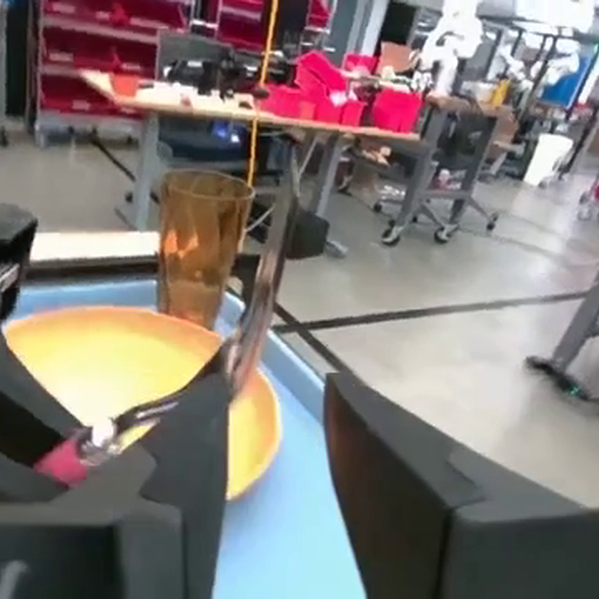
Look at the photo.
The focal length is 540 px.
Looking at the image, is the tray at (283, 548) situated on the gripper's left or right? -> right
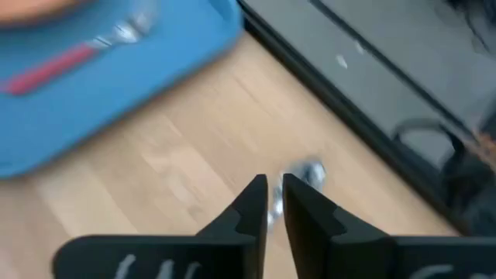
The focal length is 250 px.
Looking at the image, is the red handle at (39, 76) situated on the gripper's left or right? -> left
